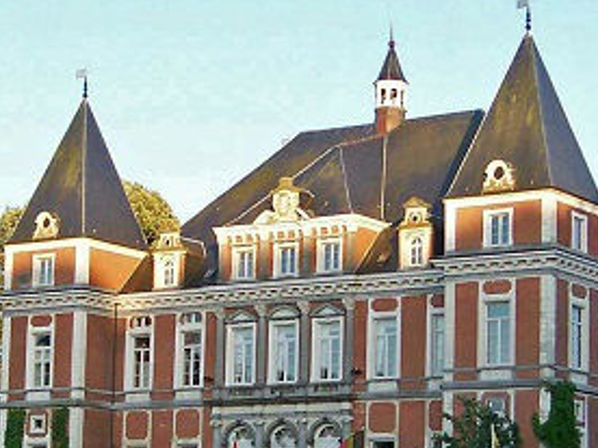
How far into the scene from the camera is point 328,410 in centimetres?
5904

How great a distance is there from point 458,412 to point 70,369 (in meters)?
16.1

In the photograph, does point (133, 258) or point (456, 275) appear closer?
point (456, 275)

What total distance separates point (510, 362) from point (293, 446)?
31.4 feet

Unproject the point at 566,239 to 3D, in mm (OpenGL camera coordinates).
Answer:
(8429, -477, -55030)

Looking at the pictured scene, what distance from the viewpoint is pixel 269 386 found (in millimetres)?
60362

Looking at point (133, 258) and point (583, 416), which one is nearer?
point (583, 416)

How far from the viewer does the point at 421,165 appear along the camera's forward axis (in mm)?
61829

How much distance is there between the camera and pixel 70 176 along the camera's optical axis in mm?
66389

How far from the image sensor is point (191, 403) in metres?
62.9

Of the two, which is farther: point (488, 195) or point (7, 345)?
point (7, 345)

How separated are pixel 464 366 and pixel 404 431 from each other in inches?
147

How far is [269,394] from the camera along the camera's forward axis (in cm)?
6014

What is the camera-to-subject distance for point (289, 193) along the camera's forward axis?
61.0 m

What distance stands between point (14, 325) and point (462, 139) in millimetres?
18080

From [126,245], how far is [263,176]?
579 cm

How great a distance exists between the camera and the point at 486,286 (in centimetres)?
5507

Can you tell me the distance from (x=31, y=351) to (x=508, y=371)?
19.5m

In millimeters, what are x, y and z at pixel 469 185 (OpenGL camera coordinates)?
(5435, 1246, -55933)

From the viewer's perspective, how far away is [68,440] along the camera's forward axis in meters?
63.1

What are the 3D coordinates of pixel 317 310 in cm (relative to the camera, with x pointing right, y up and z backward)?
(63, -297, -6012)
